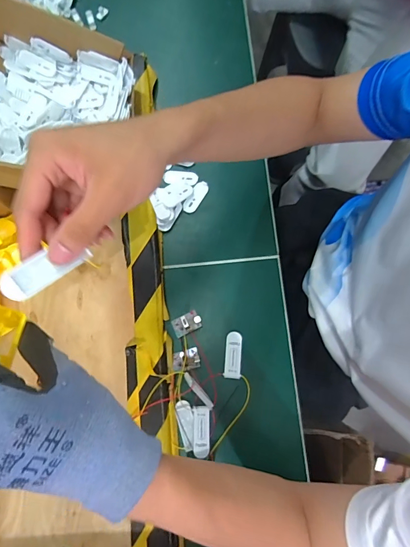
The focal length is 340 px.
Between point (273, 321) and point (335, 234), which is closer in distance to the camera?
point (273, 321)

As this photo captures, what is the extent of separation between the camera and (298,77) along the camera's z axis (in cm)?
37.3

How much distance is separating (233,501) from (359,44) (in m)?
0.920

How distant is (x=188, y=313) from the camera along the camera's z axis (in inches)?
17.96

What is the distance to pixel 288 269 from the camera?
1.921ft

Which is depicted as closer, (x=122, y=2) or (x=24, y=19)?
(x=24, y=19)

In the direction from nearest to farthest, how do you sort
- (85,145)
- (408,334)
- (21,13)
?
(85,145) → (408,334) → (21,13)

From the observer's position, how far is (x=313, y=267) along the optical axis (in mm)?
543

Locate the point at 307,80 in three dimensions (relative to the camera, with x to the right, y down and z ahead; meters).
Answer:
(0.112, -0.212, 0.379)

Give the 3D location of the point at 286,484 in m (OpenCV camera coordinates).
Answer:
(0.082, 0.213, 0.349)

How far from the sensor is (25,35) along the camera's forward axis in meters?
0.440

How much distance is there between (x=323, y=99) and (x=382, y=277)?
0.209 metres

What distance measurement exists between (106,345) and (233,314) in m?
0.171

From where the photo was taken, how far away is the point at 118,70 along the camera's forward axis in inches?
18.72

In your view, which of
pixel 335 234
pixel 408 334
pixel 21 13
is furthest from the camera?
pixel 335 234

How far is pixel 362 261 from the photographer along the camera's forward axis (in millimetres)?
441

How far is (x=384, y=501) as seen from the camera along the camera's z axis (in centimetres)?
28.1

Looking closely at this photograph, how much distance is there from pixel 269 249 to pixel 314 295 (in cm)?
11.9

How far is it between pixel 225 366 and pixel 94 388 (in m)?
0.237

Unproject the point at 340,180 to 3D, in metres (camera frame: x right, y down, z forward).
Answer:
(0.296, -0.204, 0.754)

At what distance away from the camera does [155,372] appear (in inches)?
16.97

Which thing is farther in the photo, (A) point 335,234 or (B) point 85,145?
(A) point 335,234

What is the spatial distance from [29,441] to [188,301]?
0.290m
